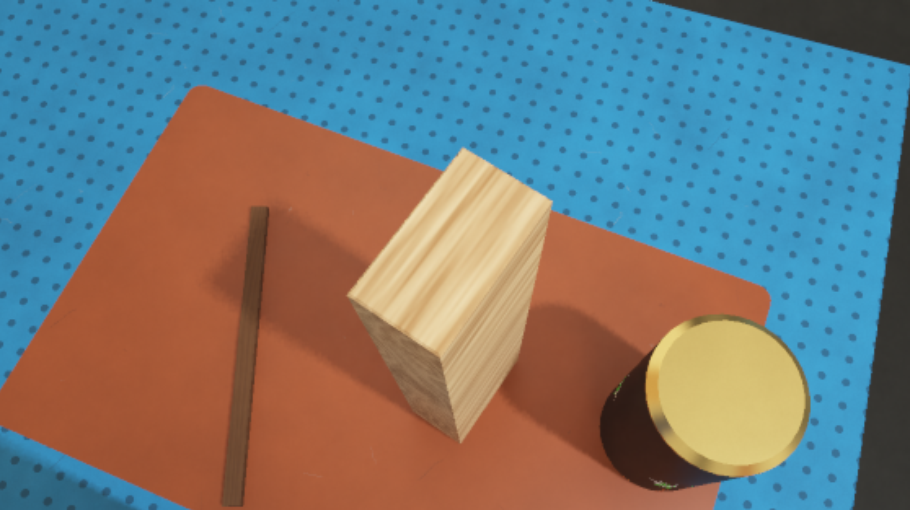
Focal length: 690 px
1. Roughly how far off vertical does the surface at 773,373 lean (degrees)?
about 90°
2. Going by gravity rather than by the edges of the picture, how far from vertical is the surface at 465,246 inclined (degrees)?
about 90°
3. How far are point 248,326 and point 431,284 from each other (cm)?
about 24.1 cm
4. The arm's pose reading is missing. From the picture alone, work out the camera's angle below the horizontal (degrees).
about 68°
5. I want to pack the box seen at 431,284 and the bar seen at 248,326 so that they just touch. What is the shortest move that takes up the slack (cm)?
about 9.2 cm
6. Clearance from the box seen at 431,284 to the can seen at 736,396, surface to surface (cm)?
about 5.5 cm
